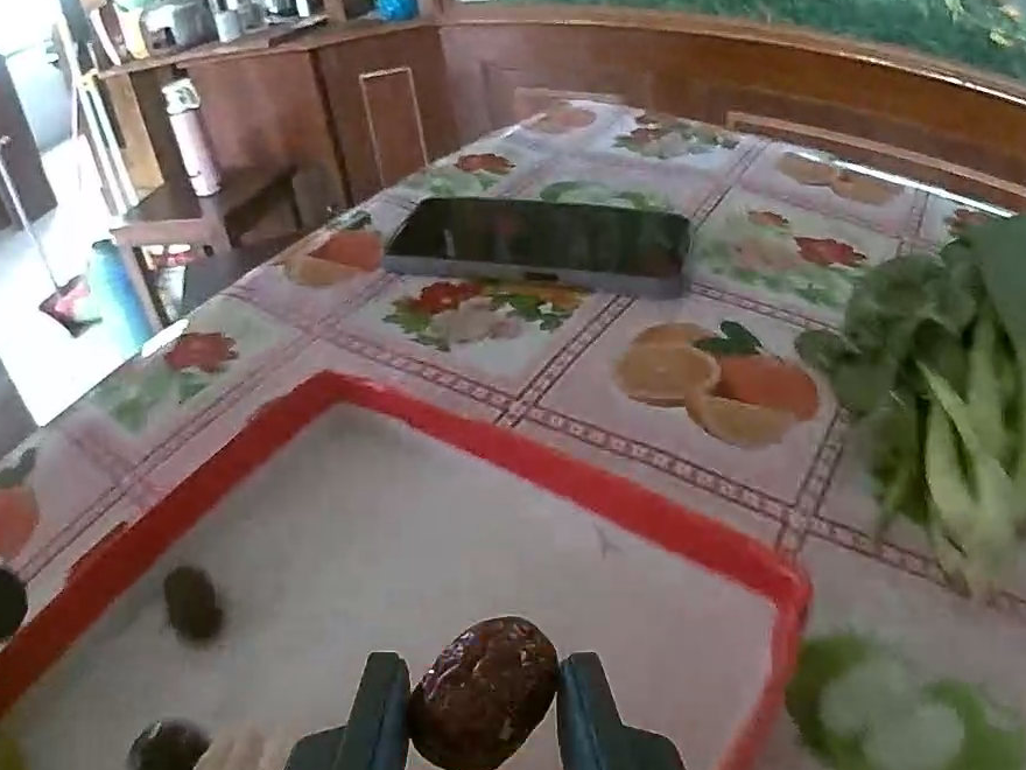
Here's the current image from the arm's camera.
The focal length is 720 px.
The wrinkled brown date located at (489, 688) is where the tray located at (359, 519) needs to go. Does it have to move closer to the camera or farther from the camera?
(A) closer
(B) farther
A
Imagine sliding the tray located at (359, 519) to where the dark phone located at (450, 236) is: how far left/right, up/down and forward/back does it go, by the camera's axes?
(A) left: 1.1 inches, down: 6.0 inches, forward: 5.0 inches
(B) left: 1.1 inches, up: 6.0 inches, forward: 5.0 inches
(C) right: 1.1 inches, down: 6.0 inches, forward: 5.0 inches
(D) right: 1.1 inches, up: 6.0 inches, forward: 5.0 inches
D
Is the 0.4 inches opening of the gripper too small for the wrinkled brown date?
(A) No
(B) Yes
B
